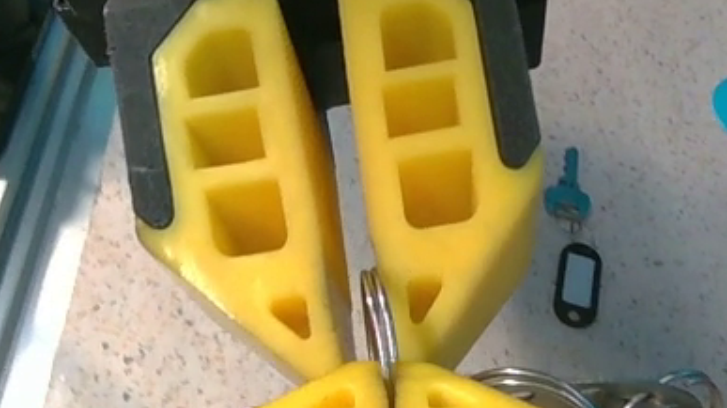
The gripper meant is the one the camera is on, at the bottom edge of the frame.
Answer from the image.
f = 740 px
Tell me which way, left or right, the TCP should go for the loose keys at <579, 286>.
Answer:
Hmm, right.
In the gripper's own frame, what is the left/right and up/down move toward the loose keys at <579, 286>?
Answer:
Go 9.7 centimetres to the right and 16.6 centimetres down.
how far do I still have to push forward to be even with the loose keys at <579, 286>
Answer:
23.2 centimetres in the pointing direction.
